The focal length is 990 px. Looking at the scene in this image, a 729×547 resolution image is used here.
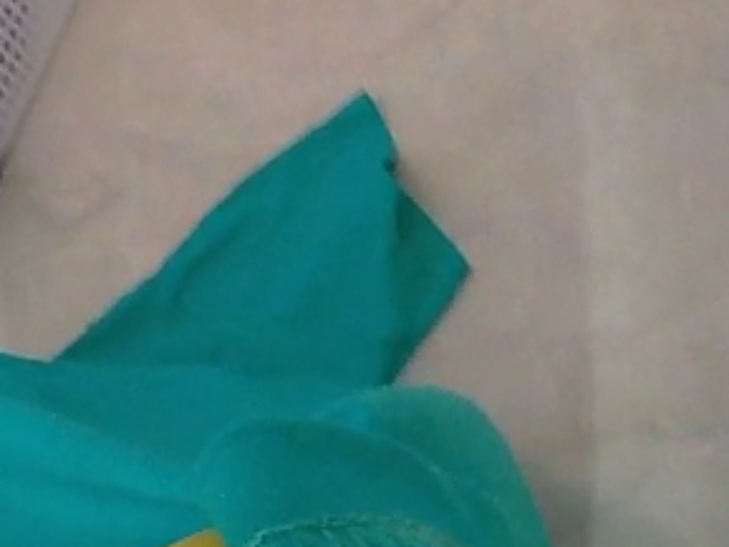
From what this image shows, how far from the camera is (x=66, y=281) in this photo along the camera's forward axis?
0.612m

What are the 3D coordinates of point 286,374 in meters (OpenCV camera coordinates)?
(-0.039, 0.048, 0.484)

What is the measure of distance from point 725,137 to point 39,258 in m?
0.421

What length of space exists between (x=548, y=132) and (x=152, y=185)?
0.254m

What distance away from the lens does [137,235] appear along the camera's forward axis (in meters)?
0.595

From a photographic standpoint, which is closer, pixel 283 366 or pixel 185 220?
pixel 283 366

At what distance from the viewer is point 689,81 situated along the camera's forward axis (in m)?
0.447

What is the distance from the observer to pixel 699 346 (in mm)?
401

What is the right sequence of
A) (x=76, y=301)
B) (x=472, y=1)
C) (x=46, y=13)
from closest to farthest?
1. (x=472, y=1)
2. (x=76, y=301)
3. (x=46, y=13)

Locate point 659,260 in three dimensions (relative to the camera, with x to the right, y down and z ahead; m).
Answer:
(0.120, -0.006, 0.423)

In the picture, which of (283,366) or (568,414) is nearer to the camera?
(568,414)

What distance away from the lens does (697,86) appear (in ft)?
1.456

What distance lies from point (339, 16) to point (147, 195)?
0.160m

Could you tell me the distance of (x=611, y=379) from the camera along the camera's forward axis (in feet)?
1.359

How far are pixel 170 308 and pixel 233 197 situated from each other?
0.071m

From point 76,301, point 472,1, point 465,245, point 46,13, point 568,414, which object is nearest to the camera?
point 568,414

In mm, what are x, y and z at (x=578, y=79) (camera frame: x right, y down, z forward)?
(100, -92, 477)

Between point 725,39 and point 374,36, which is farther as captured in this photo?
point 374,36

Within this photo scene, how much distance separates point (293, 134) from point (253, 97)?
0.154ft

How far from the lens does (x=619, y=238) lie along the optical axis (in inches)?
17.15

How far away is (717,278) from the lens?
0.408 meters

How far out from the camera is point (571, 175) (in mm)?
459

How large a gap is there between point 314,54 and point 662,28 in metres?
0.200
